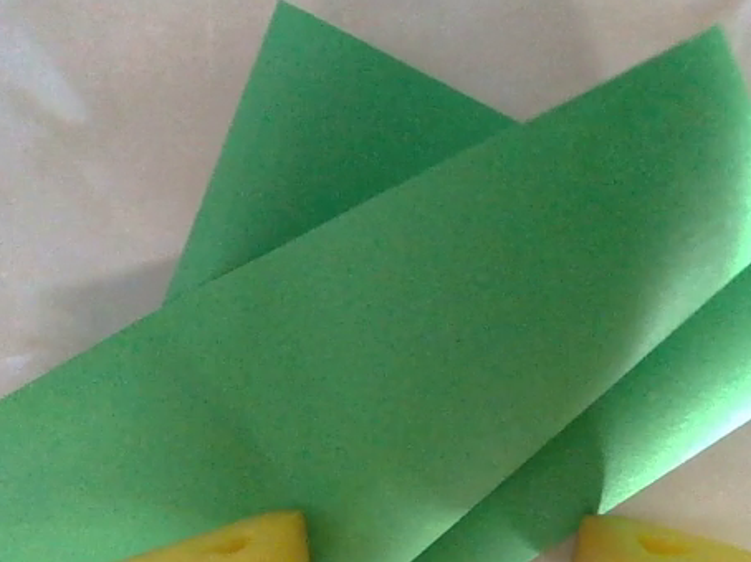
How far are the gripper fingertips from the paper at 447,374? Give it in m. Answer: 0.030
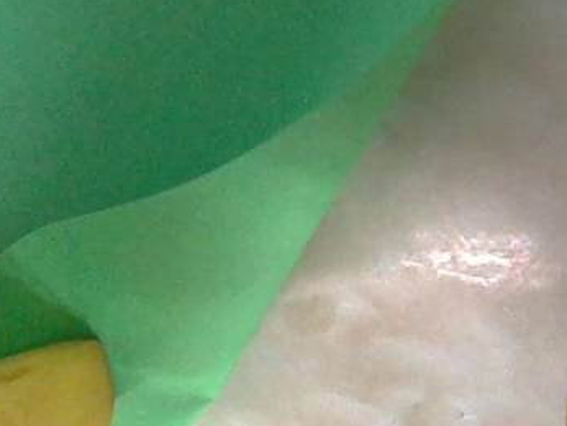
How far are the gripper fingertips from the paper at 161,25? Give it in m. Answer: 0.057
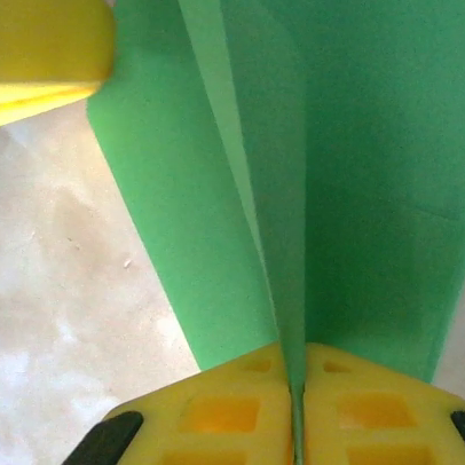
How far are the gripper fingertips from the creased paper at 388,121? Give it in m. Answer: 0.053
